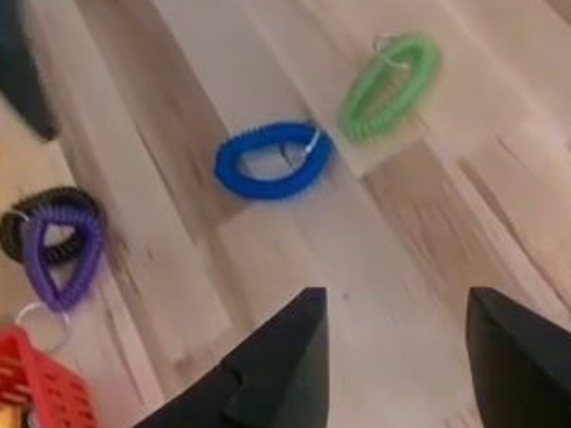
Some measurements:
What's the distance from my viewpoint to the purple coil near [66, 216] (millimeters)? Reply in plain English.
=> The distance from the camera to the purple coil near [66, 216] is 302 mm.
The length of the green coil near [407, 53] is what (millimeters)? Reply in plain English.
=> Physically, the green coil near [407, 53] is about 69 mm in length.
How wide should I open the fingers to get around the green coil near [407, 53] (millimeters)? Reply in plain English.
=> The physical width of the green coil near [407, 53] comes out to 33 mm.
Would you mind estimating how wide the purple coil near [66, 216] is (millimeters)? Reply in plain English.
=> The purple coil near [66, 216] measures 37 mm across.
